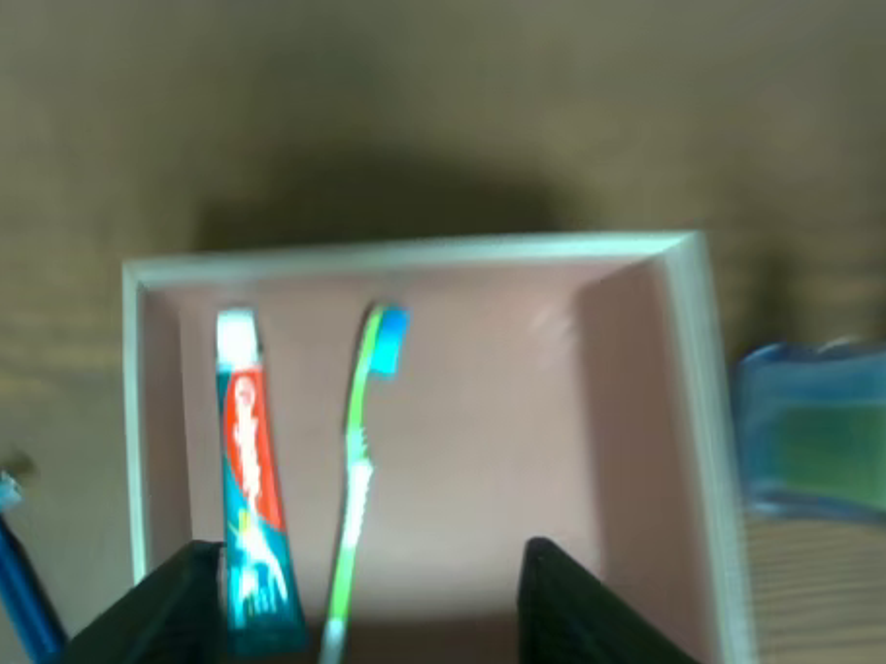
Sideways, where's the toothpaste @ [263, 595] compared to the fingertips (centimetres)? Roughly is fine.
=> left 4
Does reaching the green toothbrush @ [383, 331] mean moving the hand left or right?
=> right
Give the along-axis distance from the fingertip plane to the green toothbrush @ [383, 331]. Use centimetres. Roughly is fine. Leave out the unit.
=> 20
